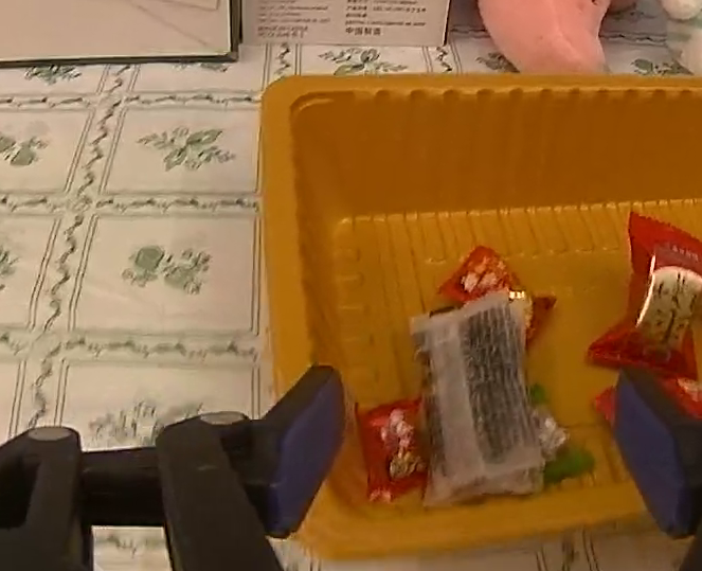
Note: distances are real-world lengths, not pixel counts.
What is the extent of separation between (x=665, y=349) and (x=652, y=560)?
93mm

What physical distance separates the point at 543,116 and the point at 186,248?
0.589 ft

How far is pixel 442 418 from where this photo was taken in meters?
0.288

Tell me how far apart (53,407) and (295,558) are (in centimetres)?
11.7

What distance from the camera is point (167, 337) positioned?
0.336 meters

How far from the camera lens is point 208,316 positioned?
343mm

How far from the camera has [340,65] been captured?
1.570 feet

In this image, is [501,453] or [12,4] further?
[12,4]

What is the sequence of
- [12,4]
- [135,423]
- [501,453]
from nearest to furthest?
[501,453]
[135,423]
[12,4]

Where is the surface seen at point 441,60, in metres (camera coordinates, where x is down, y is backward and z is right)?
(-0.143, -0.487, 0.056)

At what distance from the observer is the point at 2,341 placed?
326 mm

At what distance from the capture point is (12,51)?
450 mm

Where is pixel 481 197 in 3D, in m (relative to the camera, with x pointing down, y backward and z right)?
(-0.043, -0.382, 0.063)

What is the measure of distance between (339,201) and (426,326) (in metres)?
0.085

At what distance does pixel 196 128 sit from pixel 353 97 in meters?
0.121

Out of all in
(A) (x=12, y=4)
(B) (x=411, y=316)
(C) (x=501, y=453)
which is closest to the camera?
(C) (x=501, y=453)

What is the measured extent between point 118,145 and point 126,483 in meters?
0.347

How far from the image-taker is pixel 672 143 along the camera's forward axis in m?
0.374

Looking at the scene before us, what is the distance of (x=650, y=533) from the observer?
281 millimetres

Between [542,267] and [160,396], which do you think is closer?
[160,396]

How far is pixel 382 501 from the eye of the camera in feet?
0.930

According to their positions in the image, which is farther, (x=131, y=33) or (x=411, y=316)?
(x=131, y=33)

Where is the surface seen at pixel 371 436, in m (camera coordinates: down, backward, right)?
(0.055, -0.287, 0.006)
